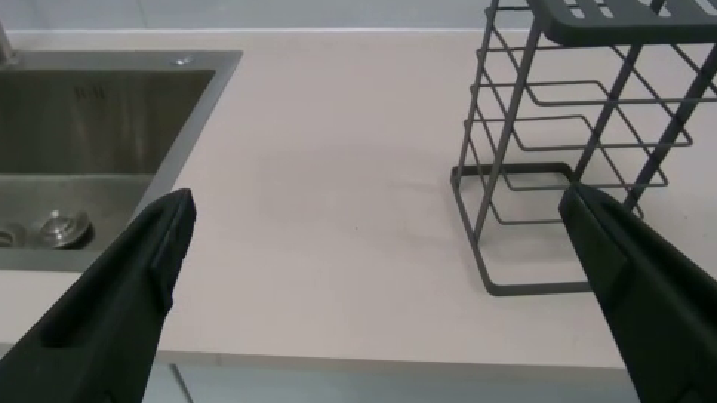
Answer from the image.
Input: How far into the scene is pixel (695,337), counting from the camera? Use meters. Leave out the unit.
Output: 0.079
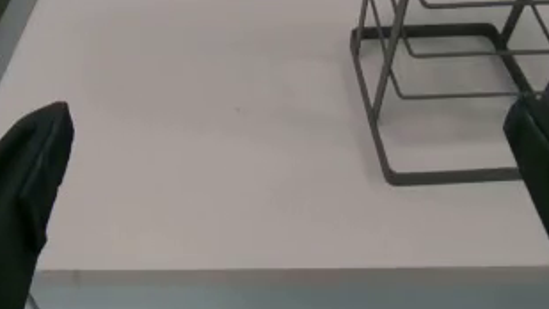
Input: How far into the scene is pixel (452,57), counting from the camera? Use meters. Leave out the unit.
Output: 0.453
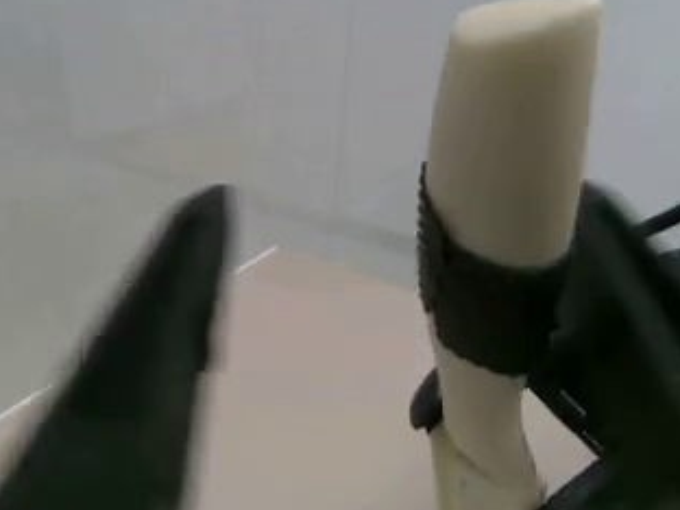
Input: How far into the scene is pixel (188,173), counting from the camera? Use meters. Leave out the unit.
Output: 0.833
